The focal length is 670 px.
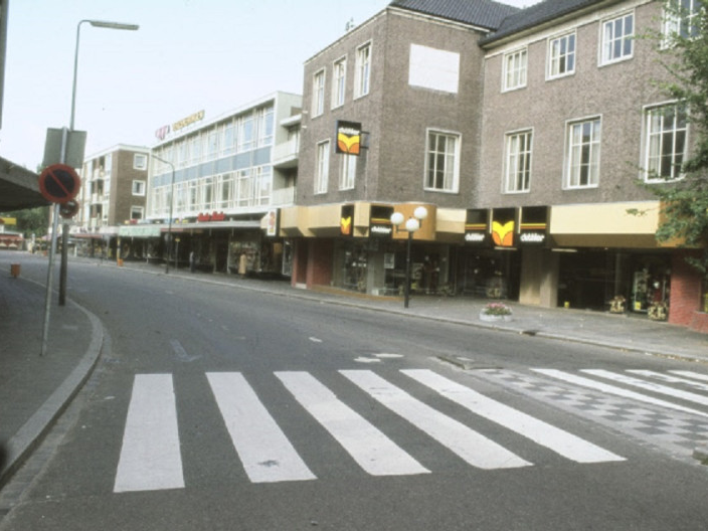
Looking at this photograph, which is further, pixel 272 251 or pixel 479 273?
pixel 272 251

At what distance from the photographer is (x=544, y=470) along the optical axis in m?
5.46

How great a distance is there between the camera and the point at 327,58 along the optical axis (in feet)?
106

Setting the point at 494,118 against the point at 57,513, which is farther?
the point at 494,118

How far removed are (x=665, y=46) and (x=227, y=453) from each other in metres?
19.7

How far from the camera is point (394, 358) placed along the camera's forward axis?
11457 millimetres

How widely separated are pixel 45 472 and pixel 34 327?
8.95 meters

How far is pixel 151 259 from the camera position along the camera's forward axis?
212 feet

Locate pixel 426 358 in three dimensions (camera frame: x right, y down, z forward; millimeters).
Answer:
(1255, 1603, 11591)

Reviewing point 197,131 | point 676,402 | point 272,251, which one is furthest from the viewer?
point 197,131

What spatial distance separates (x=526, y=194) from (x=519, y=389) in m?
17.6

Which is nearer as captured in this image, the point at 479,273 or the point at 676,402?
the point at 676,402

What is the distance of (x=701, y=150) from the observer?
15.4m

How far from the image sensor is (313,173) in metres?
32.8

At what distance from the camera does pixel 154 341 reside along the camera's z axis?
12578 mm

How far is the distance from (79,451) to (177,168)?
55.9m

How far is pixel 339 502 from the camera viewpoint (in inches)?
180

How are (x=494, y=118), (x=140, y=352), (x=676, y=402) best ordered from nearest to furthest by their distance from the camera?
(x=676, y=402) → (x=140, y=352) → (x=494, y=118)

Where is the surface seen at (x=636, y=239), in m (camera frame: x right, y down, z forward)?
(8.43, -0.77, 20.19)

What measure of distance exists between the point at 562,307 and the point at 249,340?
595 inches

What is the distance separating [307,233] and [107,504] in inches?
1090

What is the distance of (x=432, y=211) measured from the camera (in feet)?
87.9

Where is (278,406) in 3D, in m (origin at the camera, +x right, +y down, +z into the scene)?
(-0.85, 1.58, 7.48)
